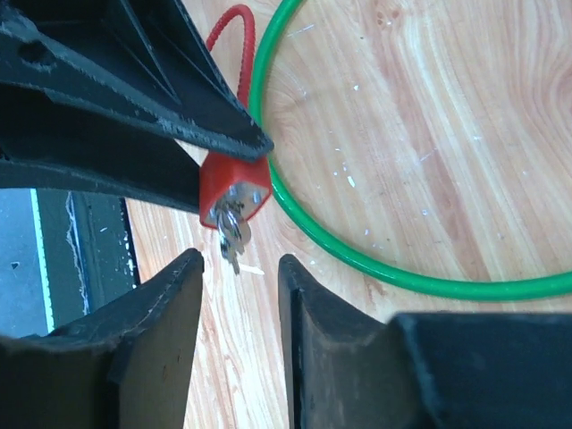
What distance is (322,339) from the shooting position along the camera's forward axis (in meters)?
0.063

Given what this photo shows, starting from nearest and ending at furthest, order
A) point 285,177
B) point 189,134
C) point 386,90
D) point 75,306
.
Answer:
1. point 189,134
2. point 386,90
3. point 285,177
4. point 75,306

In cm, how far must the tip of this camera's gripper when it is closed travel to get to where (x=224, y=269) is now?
17.4

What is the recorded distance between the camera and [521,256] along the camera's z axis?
241 mm

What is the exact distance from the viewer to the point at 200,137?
13.0 centimetres

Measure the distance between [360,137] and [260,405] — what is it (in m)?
0.216

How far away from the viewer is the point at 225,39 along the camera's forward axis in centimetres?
33.8

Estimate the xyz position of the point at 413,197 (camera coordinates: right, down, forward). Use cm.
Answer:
(8.6, -1.1, 26.7)

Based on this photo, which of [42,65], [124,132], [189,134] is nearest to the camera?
[42,65]

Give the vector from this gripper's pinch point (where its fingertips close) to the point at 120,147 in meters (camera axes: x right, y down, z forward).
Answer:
(-0.051, -0.046, 0.007)

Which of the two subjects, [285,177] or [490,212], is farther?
[285,177]

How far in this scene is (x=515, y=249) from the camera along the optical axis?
24.3 cm

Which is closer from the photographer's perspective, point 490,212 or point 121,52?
point 121,52

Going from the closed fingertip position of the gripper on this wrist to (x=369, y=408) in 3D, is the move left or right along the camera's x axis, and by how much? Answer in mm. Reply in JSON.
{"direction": "right", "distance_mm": 29}

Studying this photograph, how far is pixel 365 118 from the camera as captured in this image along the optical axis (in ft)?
0.934

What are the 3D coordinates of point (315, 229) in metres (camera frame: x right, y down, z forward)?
(0.021, 0.011, 0.281)

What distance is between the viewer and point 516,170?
0.247 meters

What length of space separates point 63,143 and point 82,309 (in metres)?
0.285

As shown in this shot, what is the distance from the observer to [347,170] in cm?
28.6

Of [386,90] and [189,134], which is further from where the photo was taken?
[386,90]

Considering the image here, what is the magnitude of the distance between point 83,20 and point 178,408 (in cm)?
13.1

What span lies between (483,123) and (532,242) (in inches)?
3.13

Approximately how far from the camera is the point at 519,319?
0.036 m

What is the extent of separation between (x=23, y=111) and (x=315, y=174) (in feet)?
0.652

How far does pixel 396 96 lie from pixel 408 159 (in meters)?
0.046

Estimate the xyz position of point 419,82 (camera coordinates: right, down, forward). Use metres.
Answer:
(0.092, -0.092, 0.273)

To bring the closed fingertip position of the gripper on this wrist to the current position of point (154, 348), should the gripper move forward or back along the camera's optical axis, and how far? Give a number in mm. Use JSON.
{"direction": "back", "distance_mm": 65}
